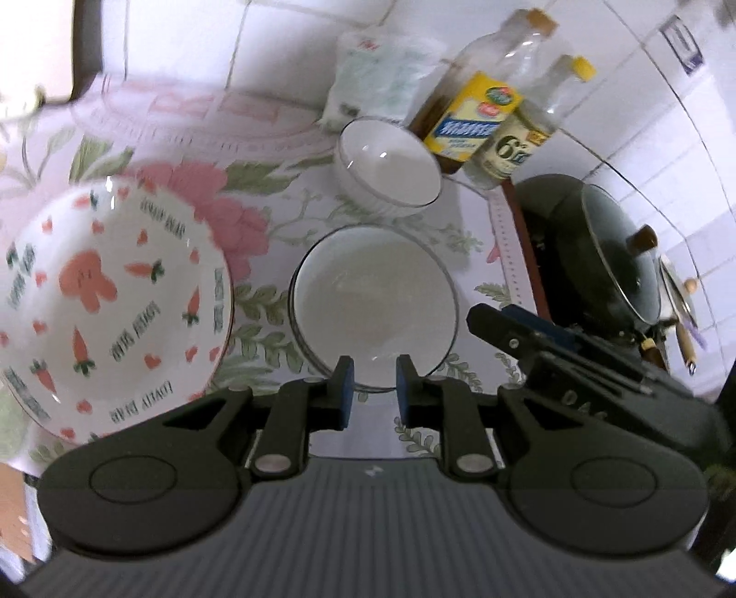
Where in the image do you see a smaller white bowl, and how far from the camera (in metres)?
(389,167), 0.370 metres

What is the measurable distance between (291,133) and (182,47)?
18.7cm

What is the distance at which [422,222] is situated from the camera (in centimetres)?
39.6

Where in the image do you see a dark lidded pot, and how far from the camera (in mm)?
(603, 257), 378 mm

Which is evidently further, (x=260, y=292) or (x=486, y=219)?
(x=486, y=219)

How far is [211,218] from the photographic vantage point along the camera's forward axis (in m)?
0.288

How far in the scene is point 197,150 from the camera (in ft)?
1.014

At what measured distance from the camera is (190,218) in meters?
0.232

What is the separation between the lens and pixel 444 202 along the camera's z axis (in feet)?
1.408

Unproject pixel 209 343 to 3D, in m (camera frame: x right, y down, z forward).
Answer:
(-0.107, 0.040, 0.210)

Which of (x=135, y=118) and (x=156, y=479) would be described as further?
(x=135, y=118)

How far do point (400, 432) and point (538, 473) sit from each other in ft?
0.813

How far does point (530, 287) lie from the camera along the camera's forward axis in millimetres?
437

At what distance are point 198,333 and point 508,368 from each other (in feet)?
1.048

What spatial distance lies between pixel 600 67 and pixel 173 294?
562 mm

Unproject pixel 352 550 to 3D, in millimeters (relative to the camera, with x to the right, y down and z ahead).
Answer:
(-3, 39, 39)

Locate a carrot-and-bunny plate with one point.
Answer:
(106, 303)

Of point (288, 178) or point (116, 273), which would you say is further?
point (288, 178)

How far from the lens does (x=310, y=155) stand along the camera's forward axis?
367 mm

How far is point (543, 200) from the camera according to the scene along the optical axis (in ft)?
1.897
